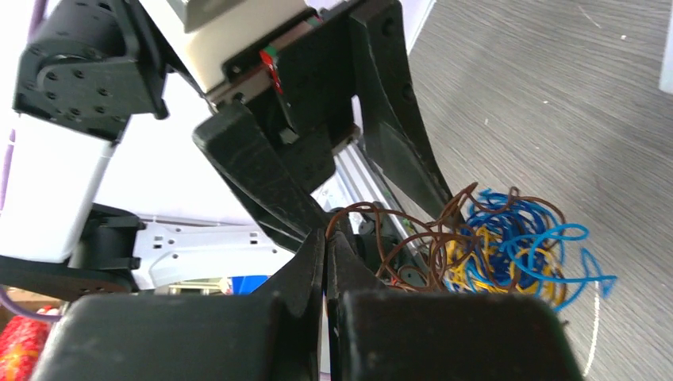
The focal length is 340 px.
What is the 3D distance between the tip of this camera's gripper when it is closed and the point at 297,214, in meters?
0.016

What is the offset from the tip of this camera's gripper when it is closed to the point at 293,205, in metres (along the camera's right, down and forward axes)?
(-0.014, -0.013, 0.003)

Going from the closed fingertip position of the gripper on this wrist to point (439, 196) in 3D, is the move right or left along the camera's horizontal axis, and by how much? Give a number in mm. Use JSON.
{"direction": "right", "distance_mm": 59}

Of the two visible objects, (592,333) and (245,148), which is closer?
(245,148)

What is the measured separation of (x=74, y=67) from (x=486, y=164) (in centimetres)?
37.6

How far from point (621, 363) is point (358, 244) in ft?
0.952

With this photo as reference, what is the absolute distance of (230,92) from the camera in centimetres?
13.8

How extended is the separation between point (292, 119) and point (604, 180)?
0.271 meters

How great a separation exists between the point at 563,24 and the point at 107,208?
1.678ft

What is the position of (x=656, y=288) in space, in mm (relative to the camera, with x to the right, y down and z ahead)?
(230, 66, 241)

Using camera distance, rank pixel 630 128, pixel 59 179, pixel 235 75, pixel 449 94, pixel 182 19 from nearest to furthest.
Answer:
pixel 182 19 < pixel 235 75 < pixel 59 179 < pixel 630 128 < pixel 449 94

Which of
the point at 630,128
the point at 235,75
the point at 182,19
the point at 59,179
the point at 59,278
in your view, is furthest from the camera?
the point at 59,278

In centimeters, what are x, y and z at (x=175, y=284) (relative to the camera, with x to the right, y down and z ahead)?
(-18.9, 10.9, 41.3)

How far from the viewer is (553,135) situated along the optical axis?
0.323 m

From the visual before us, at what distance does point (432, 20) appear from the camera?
51.1 cm

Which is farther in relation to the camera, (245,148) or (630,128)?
(630,128)

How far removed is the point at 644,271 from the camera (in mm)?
248

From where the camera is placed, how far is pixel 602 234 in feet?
0.904

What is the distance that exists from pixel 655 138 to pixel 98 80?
14.79 inches

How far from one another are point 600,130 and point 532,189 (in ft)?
0.246

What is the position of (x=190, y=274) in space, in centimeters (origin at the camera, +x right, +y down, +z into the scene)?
(-16.0, 9.0, 38.7)

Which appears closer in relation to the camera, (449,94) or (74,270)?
(74,270)

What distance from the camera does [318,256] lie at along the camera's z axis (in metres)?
0.107

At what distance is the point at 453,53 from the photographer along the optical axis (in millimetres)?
461

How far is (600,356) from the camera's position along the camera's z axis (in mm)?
265

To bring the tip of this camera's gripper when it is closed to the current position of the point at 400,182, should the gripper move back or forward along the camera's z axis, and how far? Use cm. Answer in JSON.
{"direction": "forward", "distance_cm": 5.3}

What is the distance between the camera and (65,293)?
0.331 m
